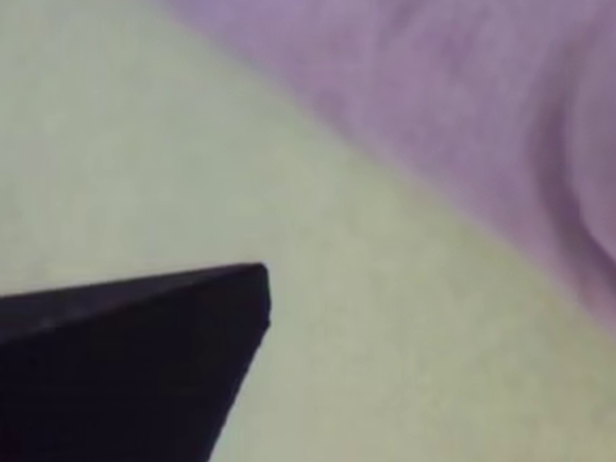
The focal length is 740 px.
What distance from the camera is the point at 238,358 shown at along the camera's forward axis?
0.345 ft

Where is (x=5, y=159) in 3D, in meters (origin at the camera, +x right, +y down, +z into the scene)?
(-0.111, -0.021, 0.250)

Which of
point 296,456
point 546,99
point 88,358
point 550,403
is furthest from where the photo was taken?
point 296,456

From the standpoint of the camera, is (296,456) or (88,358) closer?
(88,358)

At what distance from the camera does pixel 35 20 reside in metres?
0.23

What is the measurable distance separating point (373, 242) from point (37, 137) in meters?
0.12

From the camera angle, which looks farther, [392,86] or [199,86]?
[199,86]

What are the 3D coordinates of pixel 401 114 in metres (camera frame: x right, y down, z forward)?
(0.024, -0.031, 0.192)

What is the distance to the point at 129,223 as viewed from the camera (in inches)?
9.19

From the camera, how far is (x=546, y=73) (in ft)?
0.57

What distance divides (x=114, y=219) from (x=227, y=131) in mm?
52

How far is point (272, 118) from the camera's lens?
207 millimetres

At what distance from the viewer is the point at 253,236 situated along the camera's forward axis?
0.22m

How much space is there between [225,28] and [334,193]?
57 mm

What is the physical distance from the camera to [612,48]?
167 mm

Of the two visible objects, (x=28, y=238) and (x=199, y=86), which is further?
(x=28, y=238)

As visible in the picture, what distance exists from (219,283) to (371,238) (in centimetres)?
11.0

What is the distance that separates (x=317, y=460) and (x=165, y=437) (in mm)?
150

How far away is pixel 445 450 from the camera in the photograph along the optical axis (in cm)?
21.1

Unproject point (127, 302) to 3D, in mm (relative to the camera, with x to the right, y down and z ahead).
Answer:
(-20, 8, 79)

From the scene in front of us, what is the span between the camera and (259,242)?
217 mm

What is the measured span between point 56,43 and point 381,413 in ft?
0.51

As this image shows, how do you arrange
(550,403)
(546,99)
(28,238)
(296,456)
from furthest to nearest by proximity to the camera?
(28,238)
(296,456)
(550,403)
(546,99)
